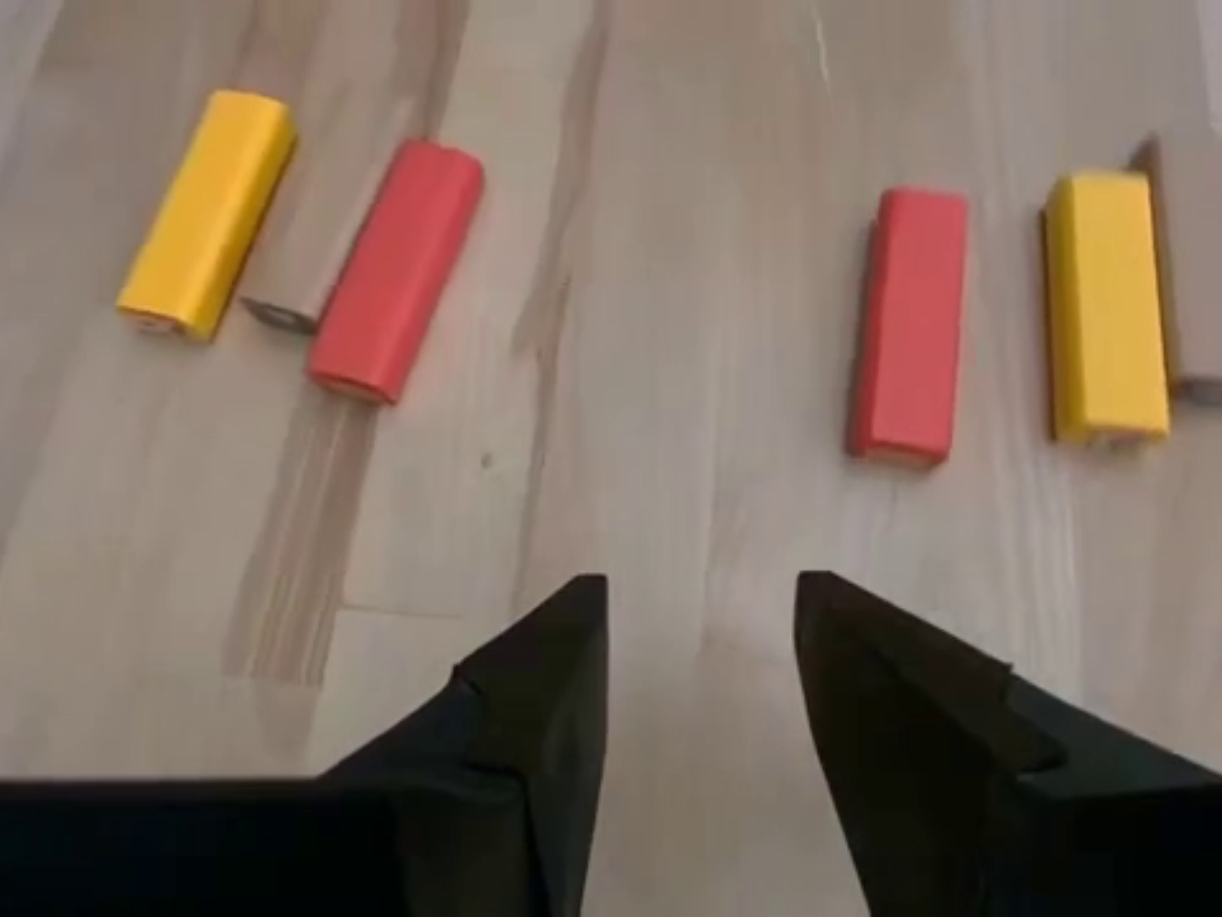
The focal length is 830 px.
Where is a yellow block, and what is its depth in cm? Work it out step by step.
Pixel: (192, 255)
Edge pixels: (160, 330), (259, 98)
Size in the image = √((259 - 160)² + (330 - 98)²) = 252 px
Real size ≈ 7.5 cm
Distance from the camera = focal length · real size / size in the image = 830 · 7.5 / 252 = 24.7 cm
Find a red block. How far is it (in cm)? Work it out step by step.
Pixel: (411, 240)
Edge pixels: (345, 390), (448, 149)
Size in the image = √((448 - 345)² + (390 - 149)²) = 262 px
Real size ≈ 7.5 cm
Distance from the camera = focal length · real size / size in the image = 830 · 7.5 / 262 = 23.8 cm
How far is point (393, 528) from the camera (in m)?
0.218
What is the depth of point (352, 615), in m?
0.212
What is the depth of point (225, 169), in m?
0.237
